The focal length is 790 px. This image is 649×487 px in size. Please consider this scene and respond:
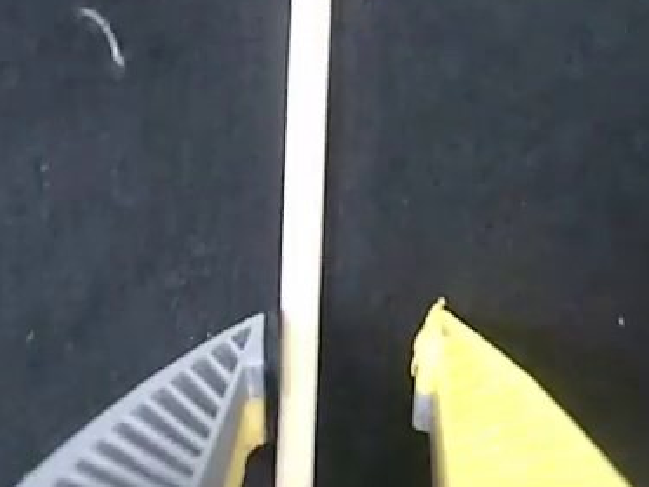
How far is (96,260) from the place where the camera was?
146 mm

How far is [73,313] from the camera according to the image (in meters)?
0.15

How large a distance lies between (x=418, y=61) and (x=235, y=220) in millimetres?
43

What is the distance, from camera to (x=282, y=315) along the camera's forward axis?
0.14m

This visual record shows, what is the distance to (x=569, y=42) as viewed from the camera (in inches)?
5.07

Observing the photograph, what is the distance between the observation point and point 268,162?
0.14 m

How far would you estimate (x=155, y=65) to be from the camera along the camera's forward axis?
0.14m

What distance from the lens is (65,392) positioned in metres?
0.15

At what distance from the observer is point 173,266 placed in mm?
145

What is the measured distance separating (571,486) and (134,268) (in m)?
0.09

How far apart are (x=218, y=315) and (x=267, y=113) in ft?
0.12

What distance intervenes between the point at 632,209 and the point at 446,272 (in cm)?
3.2

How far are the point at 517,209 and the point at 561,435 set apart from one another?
1.69 inches

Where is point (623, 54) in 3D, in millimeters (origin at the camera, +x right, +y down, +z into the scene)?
(48, -31, 128)

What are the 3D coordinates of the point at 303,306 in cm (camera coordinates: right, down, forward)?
(-0.4, 1.1, 14.1)

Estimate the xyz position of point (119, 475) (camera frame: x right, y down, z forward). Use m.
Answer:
(-0.024, 0.027, 0.094)

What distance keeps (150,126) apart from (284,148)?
0.98 inches

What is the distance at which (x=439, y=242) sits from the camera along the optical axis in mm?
135
